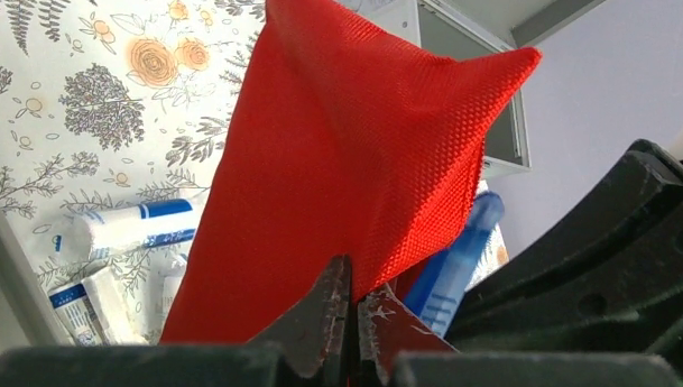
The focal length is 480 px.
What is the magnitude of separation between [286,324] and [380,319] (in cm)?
1.8

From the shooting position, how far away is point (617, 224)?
156 millimetres

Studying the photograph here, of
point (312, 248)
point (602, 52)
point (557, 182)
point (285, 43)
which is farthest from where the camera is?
point (557, 182)

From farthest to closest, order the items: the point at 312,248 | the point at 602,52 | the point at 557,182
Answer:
the point at 557,182, the point at 602,52, the point at 312,248

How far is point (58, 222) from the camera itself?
327 mm

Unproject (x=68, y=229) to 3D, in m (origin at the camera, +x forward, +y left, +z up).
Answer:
(0.317, 0.177, -0.023)

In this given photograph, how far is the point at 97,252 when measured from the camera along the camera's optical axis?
31.4cm

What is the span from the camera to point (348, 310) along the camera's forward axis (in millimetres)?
100

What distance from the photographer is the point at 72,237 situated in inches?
12.43

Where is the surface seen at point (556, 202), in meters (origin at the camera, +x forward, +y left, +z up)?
(0.774, -0.352, -0.015)

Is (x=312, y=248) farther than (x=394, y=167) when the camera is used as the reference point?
Yes

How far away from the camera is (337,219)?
5.43 inches

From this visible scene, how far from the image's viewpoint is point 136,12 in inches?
15.42

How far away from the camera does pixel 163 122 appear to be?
393mm

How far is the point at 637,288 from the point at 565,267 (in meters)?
0.025

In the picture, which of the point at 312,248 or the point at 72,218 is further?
the point at 72,218

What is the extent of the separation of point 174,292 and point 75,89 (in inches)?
6.33

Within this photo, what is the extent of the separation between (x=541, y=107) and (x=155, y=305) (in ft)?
2.058

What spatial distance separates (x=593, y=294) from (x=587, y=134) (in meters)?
0.644

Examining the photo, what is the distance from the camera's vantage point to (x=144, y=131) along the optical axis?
0.380 meters

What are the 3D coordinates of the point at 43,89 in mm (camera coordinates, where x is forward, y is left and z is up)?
(333, 202, 70)

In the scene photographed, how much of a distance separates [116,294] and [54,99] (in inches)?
5.54

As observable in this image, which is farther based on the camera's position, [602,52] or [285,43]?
[602,52]
